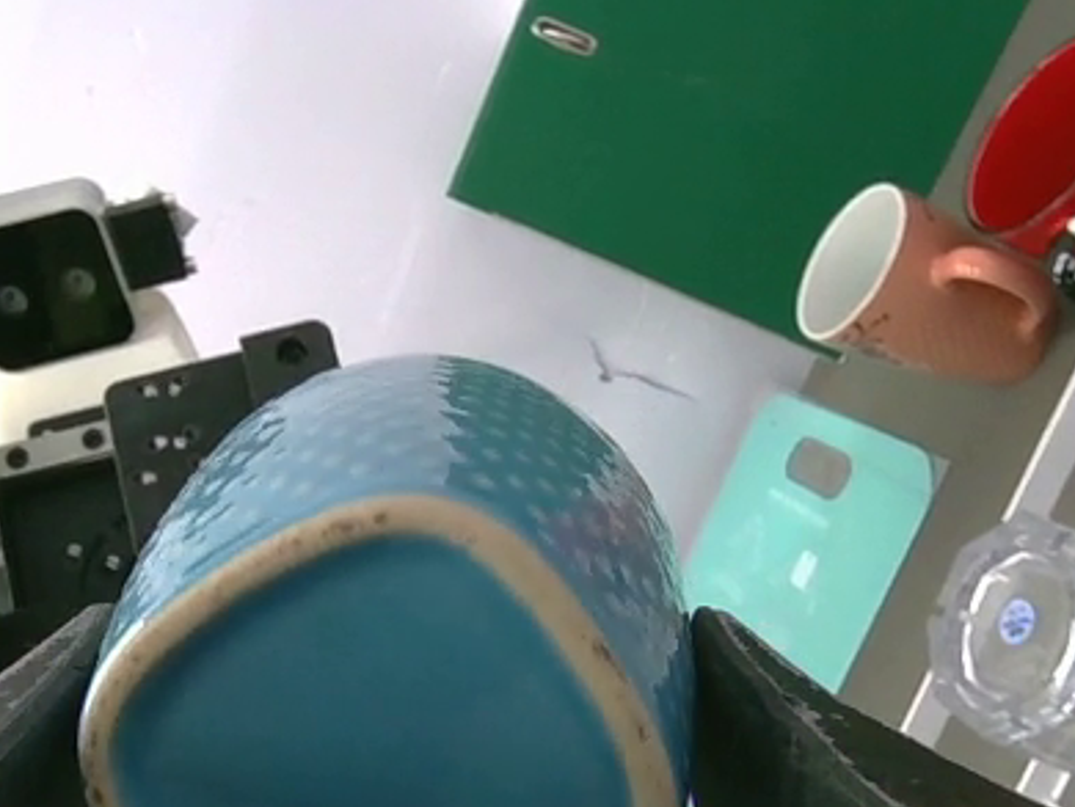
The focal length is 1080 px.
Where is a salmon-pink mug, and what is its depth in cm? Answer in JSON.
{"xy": [905, 287], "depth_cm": 49.4}
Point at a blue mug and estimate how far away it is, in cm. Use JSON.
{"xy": [390, 700], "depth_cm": 9.7}
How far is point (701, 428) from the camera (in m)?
0.831
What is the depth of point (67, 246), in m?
0.276
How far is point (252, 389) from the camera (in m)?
0.260
